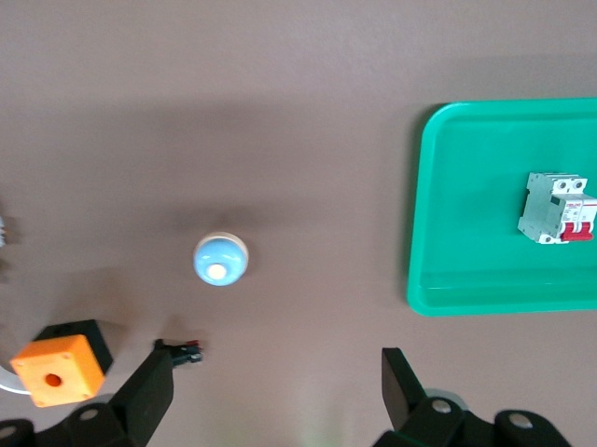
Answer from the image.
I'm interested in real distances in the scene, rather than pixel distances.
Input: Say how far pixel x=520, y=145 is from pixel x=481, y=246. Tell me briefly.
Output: Just about 0.13 m.
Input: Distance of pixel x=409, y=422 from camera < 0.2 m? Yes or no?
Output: yes
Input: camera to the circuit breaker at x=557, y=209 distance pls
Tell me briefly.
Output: Around 0.38 m.
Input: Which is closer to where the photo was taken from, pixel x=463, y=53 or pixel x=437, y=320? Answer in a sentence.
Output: Pixel x=463, y=53 is closest.
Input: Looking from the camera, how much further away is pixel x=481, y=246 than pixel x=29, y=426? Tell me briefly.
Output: Something like 0.36 m.
